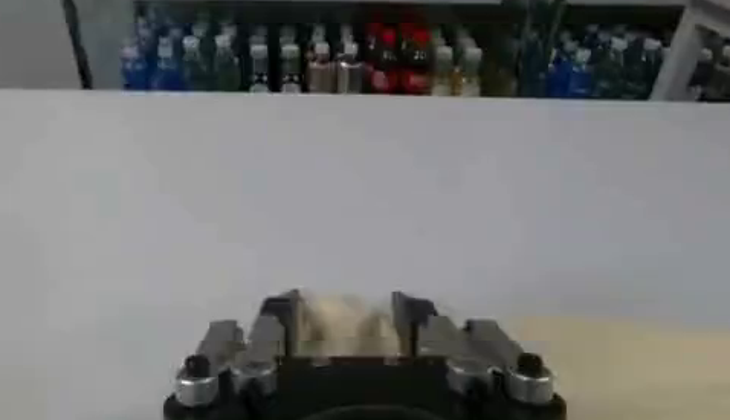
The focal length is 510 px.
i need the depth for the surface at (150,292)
233 mm
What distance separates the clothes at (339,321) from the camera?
231 mm
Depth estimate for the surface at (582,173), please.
353 mm
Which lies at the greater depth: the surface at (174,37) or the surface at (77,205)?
The surface at (174,37)
